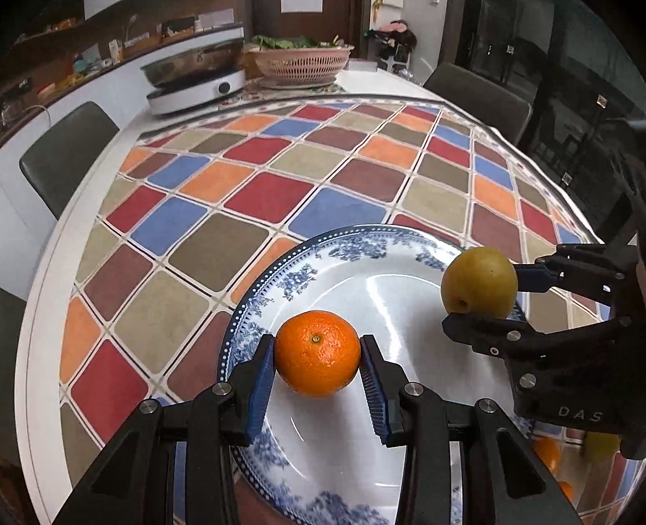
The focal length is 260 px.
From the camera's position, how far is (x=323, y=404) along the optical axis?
12.8 cm

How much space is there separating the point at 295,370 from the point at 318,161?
24.5 centimetres

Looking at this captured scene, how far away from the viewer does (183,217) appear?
0.223m

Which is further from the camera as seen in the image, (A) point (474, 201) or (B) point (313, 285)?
(A) point (474, 201)

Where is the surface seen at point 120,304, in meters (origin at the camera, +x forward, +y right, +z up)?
(0.163, -0.170, -0.032)

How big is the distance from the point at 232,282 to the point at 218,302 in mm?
19

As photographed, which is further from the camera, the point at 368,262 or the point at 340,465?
the point at 368,262

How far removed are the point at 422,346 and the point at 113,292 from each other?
253 millimetres

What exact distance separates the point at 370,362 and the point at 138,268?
209 millimetres

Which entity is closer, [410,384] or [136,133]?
[410,384]

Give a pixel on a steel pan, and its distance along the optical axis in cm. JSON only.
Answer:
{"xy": [195, 78], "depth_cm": 39.5}

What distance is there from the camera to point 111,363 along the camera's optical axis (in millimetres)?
132

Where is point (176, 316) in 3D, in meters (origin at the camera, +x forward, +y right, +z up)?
(0.161, -0.107, -0.038)

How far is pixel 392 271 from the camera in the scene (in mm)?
182

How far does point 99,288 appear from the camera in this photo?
0.170 metres

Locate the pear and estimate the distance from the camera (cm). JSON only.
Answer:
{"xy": [479, 283], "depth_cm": 11.9}

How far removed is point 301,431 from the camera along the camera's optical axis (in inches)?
4.59

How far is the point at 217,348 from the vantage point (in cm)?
14.9

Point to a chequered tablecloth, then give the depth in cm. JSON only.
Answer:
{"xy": [278, 173], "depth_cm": 26.3}

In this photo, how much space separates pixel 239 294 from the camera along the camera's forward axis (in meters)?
0.174

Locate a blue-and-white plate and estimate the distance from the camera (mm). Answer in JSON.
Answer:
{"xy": [403, 261], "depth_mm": 185}
